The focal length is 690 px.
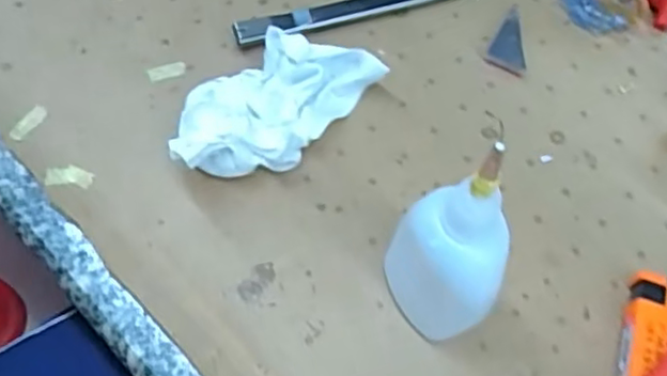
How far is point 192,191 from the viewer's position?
292 mm

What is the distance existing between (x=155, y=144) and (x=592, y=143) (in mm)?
196

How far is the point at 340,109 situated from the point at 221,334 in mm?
116

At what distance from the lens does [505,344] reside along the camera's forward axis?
0.267 metres

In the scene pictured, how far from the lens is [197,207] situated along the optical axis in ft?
0.946

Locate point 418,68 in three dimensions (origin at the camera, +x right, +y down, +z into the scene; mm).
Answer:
(41, -57, 332)

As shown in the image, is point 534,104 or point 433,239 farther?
point 534,104

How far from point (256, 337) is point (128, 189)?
8.5 centimetres

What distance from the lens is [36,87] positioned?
31.9cm

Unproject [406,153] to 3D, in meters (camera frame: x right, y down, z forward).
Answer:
(0.032, -0.015, 0.307)

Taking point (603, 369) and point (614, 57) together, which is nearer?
point (603, 369)

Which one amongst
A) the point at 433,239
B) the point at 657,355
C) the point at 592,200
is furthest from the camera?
the point at 592,200

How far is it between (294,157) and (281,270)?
52mm

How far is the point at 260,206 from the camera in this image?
0.291 meters

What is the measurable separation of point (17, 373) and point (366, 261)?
200 mm

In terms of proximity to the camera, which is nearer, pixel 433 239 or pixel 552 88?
pixel 433 239

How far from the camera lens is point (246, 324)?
26.6 centimetres

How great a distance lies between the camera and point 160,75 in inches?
12.67

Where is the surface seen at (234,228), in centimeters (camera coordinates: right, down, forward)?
(-4.1, 1.6, 28.5)

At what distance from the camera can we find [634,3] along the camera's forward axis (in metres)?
0.346

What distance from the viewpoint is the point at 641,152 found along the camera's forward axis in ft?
1.038

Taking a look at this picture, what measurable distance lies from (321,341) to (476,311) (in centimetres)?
6.2

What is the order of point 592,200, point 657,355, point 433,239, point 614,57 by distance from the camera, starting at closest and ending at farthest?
point 433,239, point 657,355, point 592,200, point 614,57
